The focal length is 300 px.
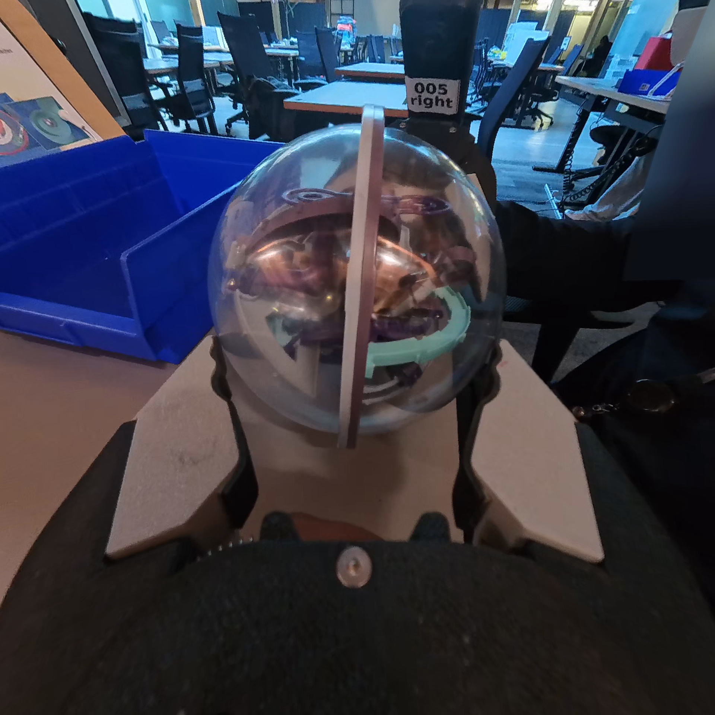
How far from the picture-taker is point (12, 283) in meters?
0.280

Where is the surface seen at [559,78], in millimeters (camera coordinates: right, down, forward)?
(1892, -2616, 2815)

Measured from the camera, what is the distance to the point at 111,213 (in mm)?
357

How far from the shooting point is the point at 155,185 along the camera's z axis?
40.5 cm

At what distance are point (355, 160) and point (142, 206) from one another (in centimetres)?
41.9

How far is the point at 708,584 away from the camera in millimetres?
189

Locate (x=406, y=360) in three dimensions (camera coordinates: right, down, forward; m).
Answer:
(0.017, 0.001, 0.104)

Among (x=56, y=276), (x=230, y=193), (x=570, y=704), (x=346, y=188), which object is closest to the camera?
(x=570, y=704)

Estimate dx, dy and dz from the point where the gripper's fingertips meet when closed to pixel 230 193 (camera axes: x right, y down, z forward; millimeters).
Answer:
(-105, -121, 97)

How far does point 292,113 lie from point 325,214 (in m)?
2.188

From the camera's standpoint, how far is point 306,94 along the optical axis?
5.511 ft

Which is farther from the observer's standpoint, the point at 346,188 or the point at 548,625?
the point at 346,188

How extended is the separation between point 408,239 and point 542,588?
98 mm

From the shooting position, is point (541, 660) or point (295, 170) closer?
point (541, 660)

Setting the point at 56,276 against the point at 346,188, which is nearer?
the point at 346,188

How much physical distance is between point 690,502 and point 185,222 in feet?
1.297

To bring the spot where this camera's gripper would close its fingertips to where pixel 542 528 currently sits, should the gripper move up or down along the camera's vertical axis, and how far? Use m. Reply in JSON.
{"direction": "down", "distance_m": 0.049}

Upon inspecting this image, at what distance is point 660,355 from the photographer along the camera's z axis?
0.267m

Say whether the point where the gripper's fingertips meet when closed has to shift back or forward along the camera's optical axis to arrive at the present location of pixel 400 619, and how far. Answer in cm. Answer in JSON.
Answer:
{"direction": "back", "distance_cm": 10.8}

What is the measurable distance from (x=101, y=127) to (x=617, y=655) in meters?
0.596

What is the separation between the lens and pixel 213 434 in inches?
3.07

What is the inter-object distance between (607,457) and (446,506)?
12.6cm

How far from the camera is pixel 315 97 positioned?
1.584m

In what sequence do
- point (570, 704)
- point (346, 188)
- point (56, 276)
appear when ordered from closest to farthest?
point (570, 704) < point (346, 188) < point (56, 276)

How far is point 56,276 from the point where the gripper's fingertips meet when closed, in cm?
35.9

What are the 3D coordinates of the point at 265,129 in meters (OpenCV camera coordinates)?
(-0.583, -1.450, 1.904)

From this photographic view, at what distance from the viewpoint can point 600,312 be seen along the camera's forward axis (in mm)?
398
